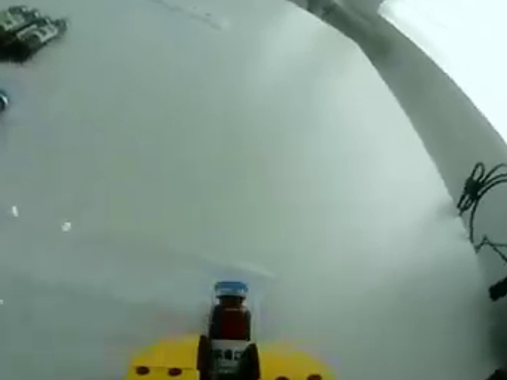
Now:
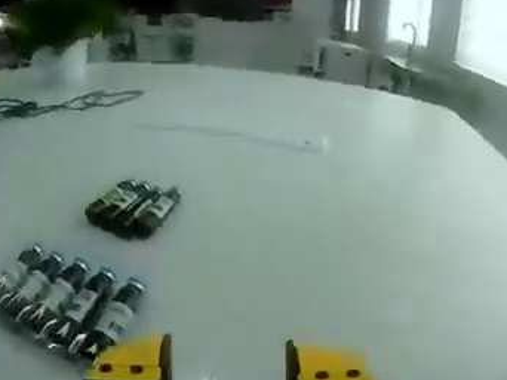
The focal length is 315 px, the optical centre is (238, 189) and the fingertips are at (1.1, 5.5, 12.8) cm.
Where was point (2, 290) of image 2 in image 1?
out of view
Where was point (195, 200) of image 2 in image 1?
[80, 36]
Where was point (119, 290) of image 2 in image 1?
out of view
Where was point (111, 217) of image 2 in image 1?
out of view
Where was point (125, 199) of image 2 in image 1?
[11, 22]
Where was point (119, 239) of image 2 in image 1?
out of view
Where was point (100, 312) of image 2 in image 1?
out of view
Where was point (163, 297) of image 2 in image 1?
[26, 116]
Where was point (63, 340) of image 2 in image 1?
out of view
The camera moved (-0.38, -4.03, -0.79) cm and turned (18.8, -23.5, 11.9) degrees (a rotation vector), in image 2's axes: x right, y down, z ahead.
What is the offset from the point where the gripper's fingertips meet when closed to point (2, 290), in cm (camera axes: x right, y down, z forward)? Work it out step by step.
In image 1: out of view, so can't triangulate
Depth ≈ 17.1 cm
Right of the camera ≈ -17.1 cm
Down from the camera ≈ 7.3 cm
From the fingertips = (right, down, depth) − fingertips = (-17.1, 7.3, 17.1) − (1.1, 5.5, 12.8) = (-18.2, 1.8, 4.3) cm
Between the fingers? no
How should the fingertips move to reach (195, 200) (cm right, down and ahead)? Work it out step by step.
In image 1: (80, 36)
Lens distortion: too large to triangulate
Depth ≈ 32.5 cm
Right of the camera = (x − centre x) × depth / focal length = (195 − 238) × 32.5 / 315 = -4.4 cm
Down from the camera = (y − centre y) × depth / focal length = (200 − 189) × 32.5 / 315 = 1.1 cm
From the fingertips = (right, down, depth) − fingertips = (-4.4, 1.1, 32.5) − (1.1, 5.5, 12.8) = (-5.5, -4.4, 19.7) cm
Between the fingers? no
